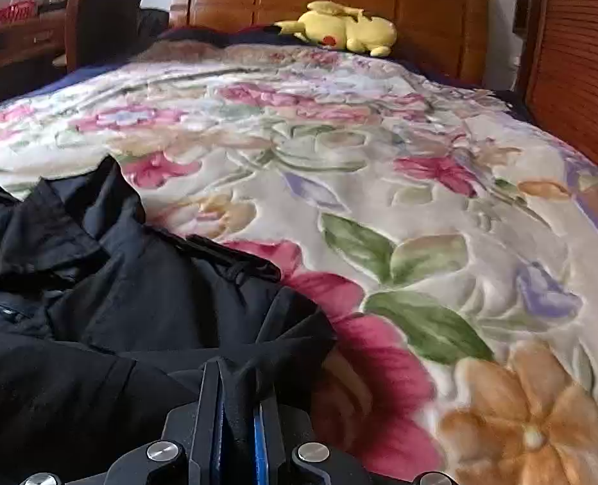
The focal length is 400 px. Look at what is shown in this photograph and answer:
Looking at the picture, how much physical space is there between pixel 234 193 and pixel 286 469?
386mm

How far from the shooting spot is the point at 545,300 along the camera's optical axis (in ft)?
1.086

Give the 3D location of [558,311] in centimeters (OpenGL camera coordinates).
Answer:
(25.2, -5.9, -31.6)

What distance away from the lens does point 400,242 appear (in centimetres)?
38.9

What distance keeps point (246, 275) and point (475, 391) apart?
18.3 centimetres

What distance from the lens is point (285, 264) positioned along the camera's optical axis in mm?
339

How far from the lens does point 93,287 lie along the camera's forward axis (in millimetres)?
247

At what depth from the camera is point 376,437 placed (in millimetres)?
208

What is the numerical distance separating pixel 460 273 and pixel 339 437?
0.210m

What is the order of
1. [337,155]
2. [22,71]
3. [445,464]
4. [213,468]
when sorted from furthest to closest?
[22,71], [337,155], [445,464], [213,468]

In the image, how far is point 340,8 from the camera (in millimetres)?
1366

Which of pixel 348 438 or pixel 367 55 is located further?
pixel 367 55

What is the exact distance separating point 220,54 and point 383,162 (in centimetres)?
98.8

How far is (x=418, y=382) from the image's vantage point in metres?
0.242

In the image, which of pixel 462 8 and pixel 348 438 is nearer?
pixel 348 438

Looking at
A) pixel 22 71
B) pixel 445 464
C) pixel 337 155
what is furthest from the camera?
pixel 22 71

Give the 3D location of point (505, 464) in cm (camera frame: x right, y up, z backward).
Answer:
(13.2, -12.9, -19.0)

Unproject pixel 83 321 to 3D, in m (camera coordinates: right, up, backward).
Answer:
(-0.139, -0.050, -0.227)

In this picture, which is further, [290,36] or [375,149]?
[290,36]

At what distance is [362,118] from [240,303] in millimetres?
633

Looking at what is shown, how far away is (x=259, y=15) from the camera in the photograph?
1.519 meters

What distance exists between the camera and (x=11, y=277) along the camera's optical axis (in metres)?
0.238

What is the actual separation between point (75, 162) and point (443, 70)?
1.504 m
